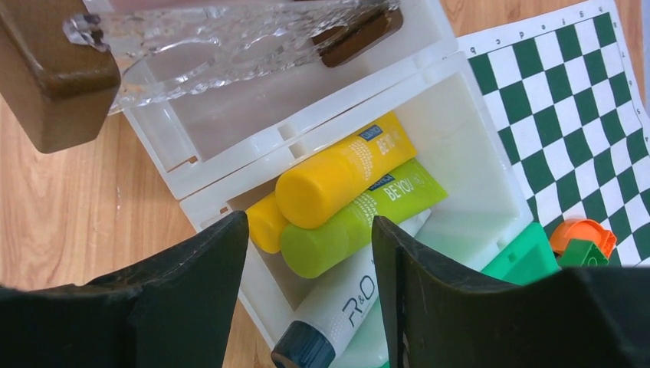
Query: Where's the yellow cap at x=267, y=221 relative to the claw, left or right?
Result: Pretty sure it's left.
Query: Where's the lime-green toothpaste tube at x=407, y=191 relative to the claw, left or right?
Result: Pretty sure it's right.
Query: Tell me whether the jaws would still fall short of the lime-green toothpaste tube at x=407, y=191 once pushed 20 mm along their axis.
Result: Yes
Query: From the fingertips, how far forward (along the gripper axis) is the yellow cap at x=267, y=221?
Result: It's 11 mm.
